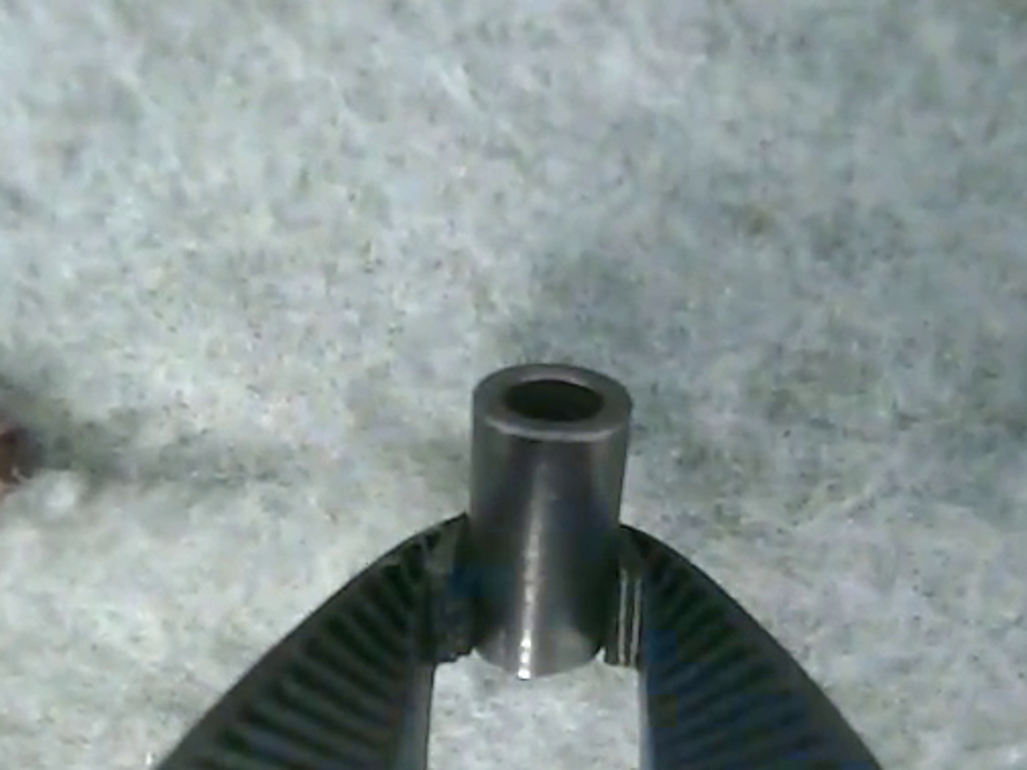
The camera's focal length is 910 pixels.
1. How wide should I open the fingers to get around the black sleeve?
about 1.9 centimeters
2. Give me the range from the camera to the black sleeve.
about 10.7 centimeters
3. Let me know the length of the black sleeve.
about 3.9 centimeters
